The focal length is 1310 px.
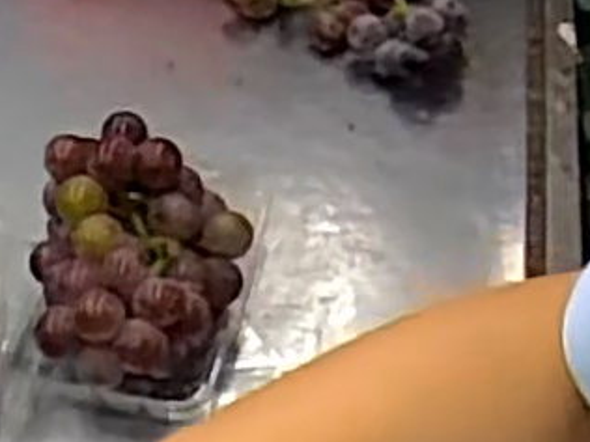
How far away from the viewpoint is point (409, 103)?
928 mm

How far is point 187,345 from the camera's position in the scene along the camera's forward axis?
685 mm

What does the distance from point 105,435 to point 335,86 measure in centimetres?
36.3

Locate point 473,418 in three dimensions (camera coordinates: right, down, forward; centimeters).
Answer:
(4.5, 5.0, 34.5)

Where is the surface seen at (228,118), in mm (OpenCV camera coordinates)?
(-46, -71, 914)

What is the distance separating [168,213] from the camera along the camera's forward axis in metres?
0.722

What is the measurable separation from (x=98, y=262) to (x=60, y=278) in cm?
2.3

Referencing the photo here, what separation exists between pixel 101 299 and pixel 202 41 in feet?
1.239

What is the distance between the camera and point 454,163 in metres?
0.878

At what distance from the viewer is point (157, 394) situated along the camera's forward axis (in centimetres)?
68.6

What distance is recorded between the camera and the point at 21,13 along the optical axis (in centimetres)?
100.0

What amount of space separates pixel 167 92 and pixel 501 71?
0.790 feet

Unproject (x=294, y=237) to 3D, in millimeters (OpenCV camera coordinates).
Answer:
(-1, 10, 821)

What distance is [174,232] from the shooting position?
726mm

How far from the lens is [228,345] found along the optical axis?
75.7cm

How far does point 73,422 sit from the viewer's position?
0.694 metres
